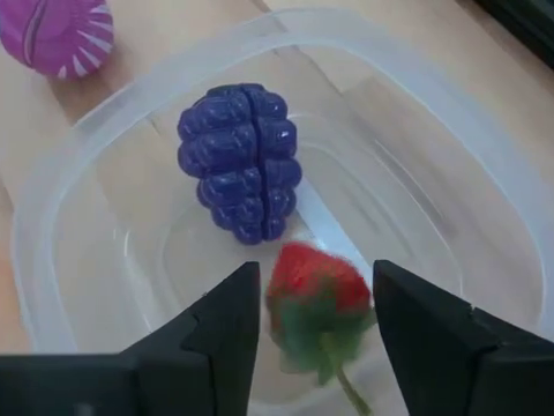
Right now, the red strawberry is one centimetre from the gripper tips.
